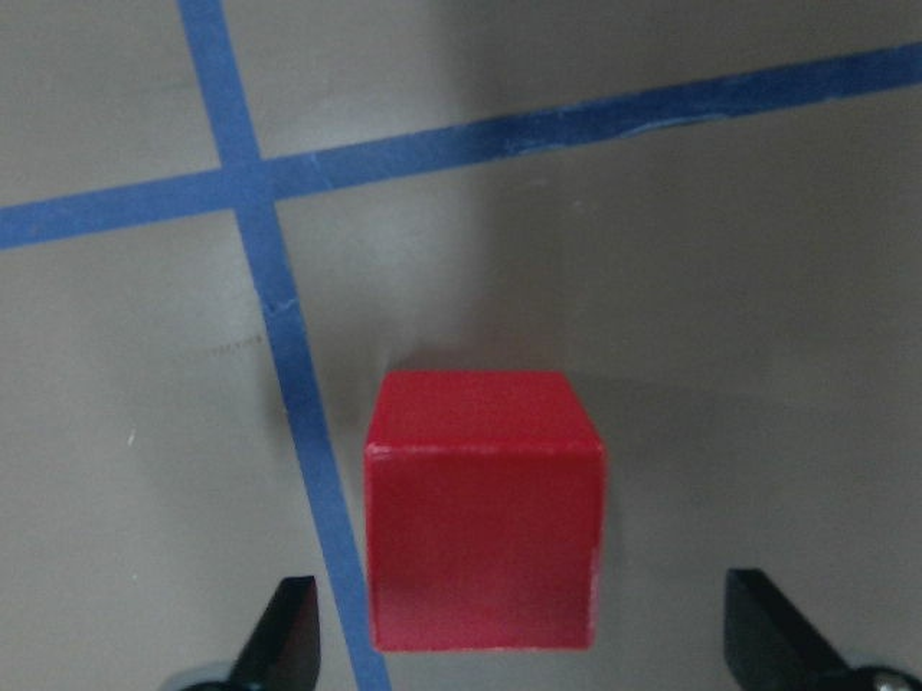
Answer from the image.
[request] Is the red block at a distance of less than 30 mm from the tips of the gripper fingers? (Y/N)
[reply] N.
